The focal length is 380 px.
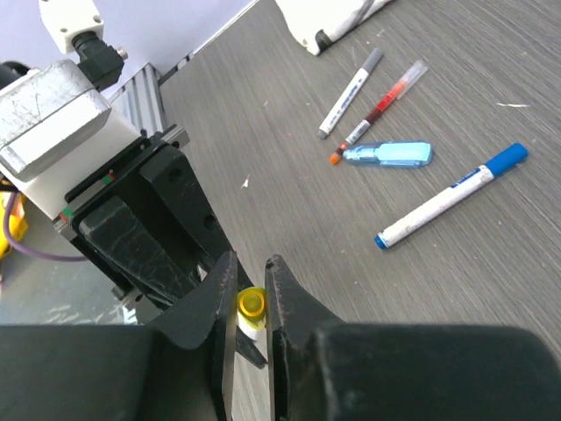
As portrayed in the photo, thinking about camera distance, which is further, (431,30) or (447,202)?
(431,30)

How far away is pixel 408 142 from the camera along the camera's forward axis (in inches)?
14.88

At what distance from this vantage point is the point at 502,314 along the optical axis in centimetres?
29.7

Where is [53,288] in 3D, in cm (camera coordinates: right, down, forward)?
(-38.7, 13.4, 61.9)

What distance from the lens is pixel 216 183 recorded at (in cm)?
51.6

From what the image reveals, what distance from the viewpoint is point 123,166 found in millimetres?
185

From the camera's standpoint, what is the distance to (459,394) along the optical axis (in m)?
0.03

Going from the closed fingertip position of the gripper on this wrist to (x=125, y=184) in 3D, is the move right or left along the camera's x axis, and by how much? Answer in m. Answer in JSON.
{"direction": "left", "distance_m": 0.062}

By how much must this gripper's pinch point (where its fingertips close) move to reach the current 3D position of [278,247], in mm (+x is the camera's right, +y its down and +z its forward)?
(9, 22, 275)

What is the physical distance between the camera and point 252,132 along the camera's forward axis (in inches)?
20.35

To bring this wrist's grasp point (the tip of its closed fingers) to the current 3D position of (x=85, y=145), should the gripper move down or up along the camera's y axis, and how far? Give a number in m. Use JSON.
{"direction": "up", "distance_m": 0.050}

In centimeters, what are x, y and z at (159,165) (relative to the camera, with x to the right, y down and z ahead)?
(-5.8, -2.1, 17.7)

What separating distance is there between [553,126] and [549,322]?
16.2 cm

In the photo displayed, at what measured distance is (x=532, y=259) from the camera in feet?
0.99

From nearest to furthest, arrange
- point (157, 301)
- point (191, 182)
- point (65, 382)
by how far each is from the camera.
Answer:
point (65, 382), point (191, 182), point (157, 301)

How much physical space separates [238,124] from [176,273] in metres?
0.38

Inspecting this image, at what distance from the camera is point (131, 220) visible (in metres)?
0.17

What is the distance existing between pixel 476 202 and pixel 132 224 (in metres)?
0.29

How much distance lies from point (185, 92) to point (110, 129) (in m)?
0.50

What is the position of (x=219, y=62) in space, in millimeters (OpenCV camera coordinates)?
(-101, -243, 621)

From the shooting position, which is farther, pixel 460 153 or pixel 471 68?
pixel 471 68

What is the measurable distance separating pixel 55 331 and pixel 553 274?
34.3cm

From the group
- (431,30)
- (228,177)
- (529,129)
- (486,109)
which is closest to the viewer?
(529,129)

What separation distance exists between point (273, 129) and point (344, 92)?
9.9cm

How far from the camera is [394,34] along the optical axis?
455mm

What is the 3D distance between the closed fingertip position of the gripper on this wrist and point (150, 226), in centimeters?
7.5

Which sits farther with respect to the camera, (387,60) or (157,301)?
(387,60)
